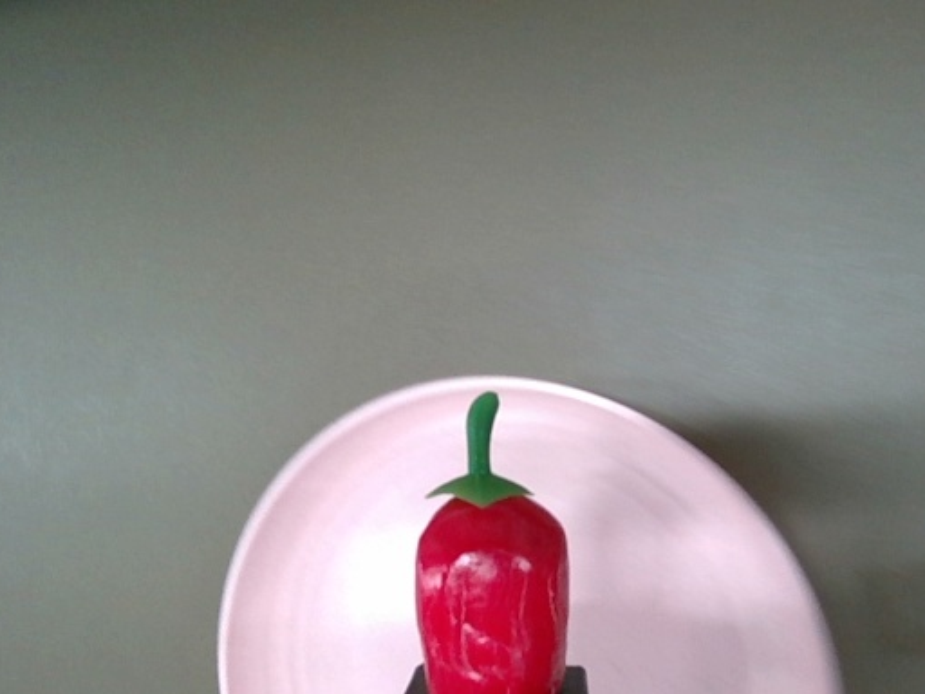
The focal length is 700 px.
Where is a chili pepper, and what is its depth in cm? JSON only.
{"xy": [490, 615], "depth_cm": 12.1}
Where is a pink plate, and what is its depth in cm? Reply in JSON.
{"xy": [718, 597], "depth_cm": 21.1}
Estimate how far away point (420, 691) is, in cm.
14.6
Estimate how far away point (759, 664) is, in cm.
20.8
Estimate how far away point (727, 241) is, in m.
0.215
